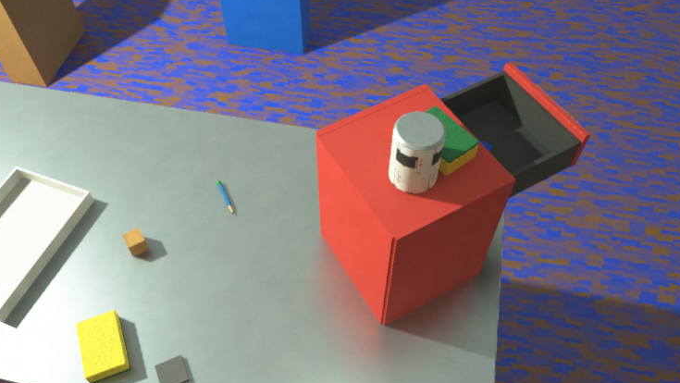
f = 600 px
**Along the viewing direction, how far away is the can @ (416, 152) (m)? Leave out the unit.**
0.840

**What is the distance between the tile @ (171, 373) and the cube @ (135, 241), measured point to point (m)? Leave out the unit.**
0.281

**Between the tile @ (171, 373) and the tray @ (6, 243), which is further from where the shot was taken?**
tray

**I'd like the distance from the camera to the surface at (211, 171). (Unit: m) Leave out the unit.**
1.340

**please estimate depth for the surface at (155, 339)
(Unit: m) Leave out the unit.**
1.106

